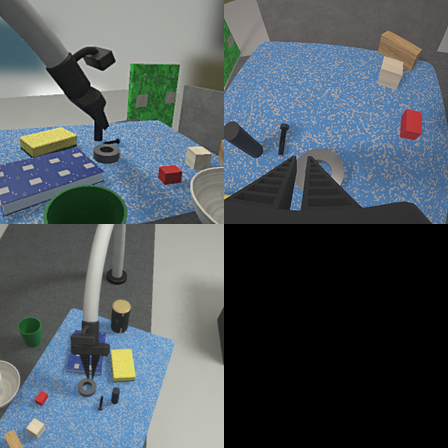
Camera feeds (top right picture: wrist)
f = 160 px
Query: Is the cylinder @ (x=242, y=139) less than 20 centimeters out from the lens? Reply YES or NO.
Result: YES.
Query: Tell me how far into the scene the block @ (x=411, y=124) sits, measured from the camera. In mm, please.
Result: 206 millimeters.
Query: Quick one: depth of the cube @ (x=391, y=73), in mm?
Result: 242 millimeters.
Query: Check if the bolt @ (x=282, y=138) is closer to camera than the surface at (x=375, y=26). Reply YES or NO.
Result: YES.
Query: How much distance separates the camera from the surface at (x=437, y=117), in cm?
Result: 24.0 centimeters.
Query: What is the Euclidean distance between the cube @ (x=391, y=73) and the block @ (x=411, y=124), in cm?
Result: 9.0 centimeters.
